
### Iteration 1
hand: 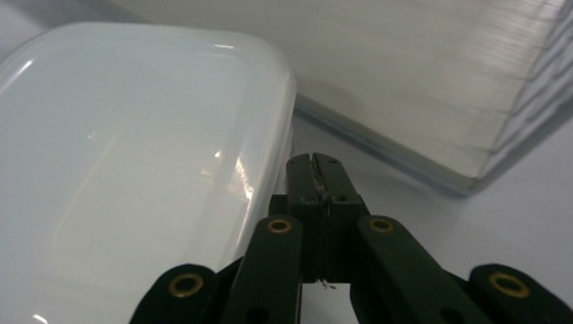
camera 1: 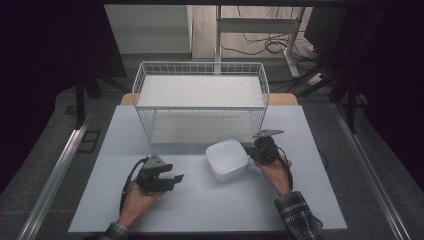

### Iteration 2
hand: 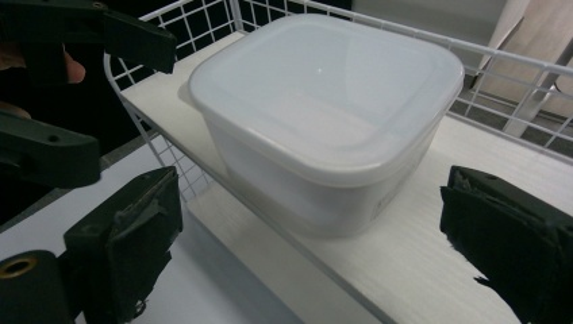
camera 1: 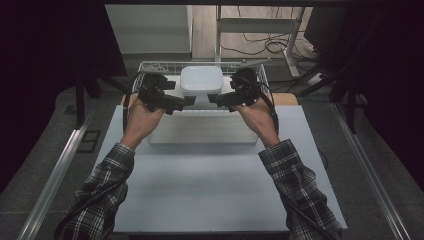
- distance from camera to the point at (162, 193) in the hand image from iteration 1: 154 mm
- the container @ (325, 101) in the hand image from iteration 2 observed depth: 142 mm
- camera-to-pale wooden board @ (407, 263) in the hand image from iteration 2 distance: 148 mm
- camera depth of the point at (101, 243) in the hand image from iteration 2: 58 mm
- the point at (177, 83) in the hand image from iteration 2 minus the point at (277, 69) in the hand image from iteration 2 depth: 112 mm
